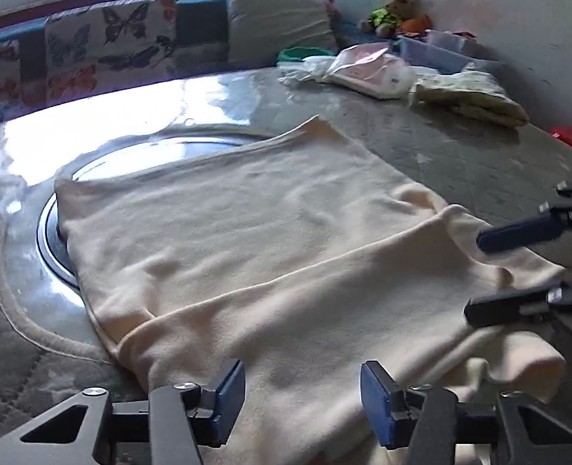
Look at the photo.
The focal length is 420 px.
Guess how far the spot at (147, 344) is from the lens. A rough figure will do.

From the viewpoint of this photo, the spot at (147, 344) is 7 inches away.

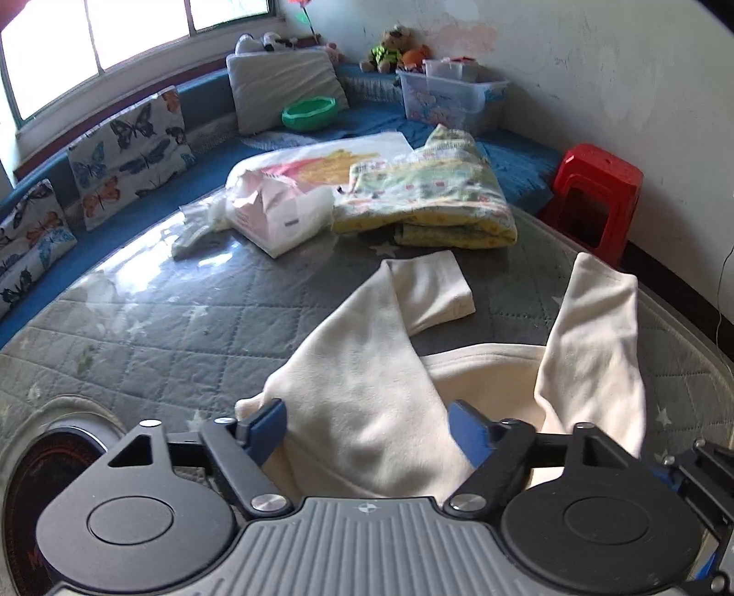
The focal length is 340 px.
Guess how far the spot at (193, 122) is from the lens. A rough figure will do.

From the viewpoint of this photo, the spot at (193, 122) is 52 inches away.

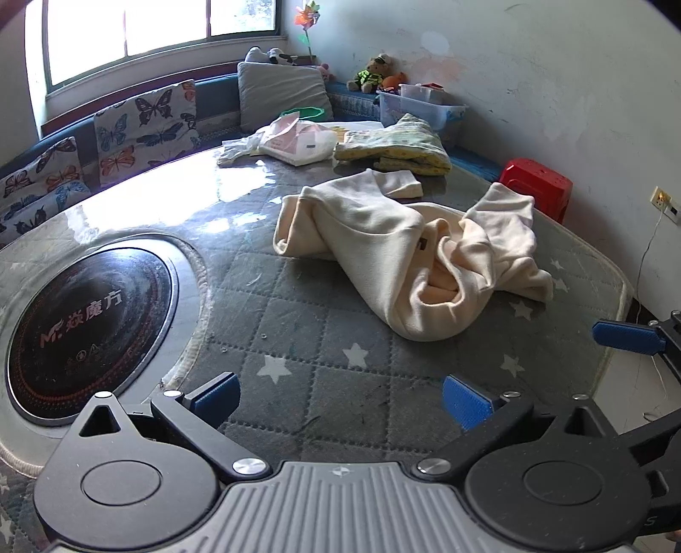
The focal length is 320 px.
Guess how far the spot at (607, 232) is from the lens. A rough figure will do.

From the viewpoint of this photo, the spot at (607, 232) is 43 inches away.

